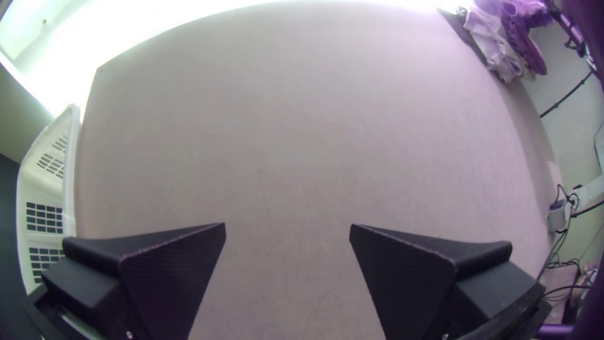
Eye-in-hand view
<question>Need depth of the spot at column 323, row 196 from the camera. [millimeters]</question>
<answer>225</answer>
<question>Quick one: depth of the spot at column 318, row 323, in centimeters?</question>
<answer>18.5</answer>
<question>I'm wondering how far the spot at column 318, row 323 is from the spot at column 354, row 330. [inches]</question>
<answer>1.7</answer>
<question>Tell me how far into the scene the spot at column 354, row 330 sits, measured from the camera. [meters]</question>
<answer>0.182</answer>
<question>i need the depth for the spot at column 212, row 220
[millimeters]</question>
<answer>215</answer>
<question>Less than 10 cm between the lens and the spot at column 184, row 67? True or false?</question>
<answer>False.</answer>
